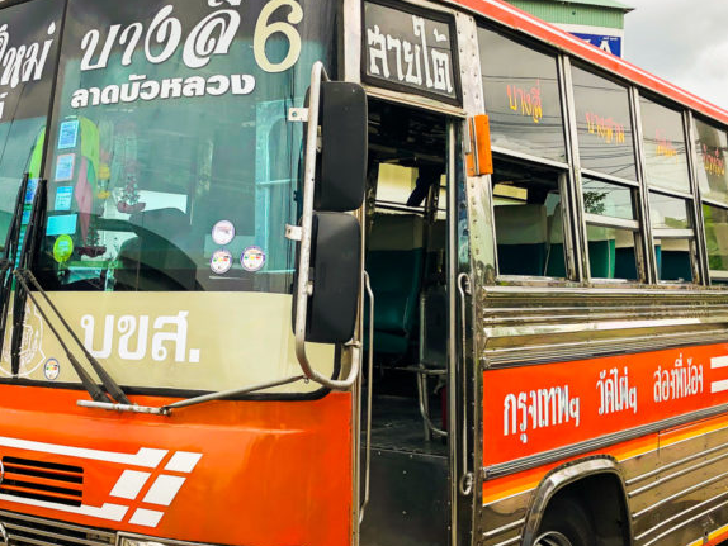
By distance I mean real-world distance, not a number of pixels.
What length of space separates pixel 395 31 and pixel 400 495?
1.72 m

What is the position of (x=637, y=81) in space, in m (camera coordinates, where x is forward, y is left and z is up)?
(5.39, -1.44, 1.01)

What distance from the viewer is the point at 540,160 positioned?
4.33 metres

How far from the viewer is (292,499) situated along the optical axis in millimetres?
2891

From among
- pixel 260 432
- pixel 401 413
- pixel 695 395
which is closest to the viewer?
pixel 260 432

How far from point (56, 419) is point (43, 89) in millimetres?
1210

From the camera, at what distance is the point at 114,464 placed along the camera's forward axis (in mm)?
2972

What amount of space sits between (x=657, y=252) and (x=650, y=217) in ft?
0.63

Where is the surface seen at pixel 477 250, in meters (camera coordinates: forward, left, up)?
(3.69, -0.41, 0.08)

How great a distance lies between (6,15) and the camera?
3833 mm

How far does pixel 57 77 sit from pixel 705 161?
4128 millimetres

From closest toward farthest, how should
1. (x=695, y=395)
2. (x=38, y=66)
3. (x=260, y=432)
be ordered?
(x=260, y=432), (x=38, y=66), (x=695, y=395)

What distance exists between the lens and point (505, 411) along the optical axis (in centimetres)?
382

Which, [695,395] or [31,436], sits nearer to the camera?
[31,436]

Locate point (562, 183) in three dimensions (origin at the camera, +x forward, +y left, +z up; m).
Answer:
(4.48, -0.87, 0.40)

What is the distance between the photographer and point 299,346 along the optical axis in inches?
105

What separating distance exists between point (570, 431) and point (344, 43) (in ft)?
6.58

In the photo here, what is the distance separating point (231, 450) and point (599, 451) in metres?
2.19

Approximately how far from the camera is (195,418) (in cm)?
294

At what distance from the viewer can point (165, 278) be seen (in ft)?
10.1

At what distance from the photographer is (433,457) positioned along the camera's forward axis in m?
3.75

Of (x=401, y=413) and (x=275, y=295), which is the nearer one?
(x=275, y=295)

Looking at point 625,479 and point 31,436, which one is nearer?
point 31,436
